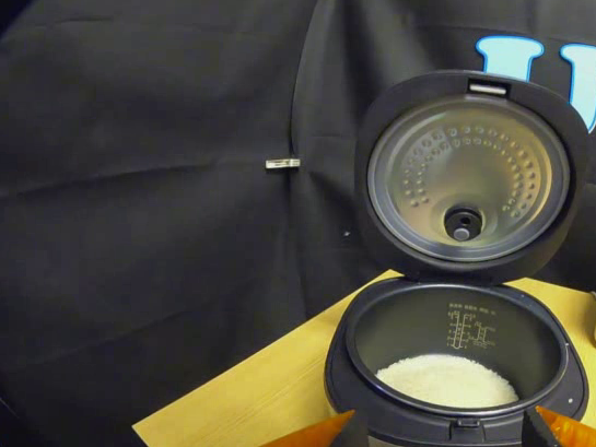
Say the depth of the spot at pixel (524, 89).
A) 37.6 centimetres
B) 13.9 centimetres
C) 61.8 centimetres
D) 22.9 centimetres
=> D)
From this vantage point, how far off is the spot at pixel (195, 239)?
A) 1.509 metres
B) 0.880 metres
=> B)
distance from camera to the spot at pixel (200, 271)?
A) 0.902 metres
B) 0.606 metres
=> A)
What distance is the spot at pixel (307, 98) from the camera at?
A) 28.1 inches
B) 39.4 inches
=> B)
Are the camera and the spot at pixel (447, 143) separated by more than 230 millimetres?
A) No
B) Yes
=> B)
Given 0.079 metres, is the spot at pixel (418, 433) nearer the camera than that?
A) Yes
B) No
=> B)
